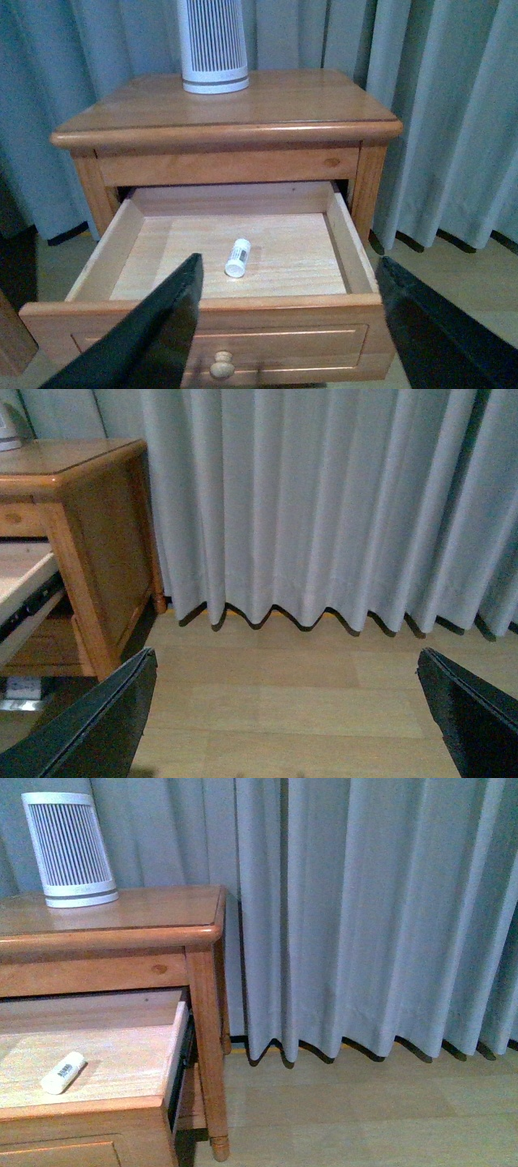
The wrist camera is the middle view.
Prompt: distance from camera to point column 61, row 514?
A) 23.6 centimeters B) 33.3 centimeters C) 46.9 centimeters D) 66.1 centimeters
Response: C

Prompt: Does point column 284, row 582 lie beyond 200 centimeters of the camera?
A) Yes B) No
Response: B

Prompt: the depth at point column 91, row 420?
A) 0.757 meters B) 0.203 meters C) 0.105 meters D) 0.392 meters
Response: A

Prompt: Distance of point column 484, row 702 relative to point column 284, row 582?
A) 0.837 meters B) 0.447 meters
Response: A

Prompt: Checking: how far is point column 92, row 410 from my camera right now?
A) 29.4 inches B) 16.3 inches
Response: A

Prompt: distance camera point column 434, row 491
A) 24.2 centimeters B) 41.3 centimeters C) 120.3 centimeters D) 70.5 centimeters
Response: D

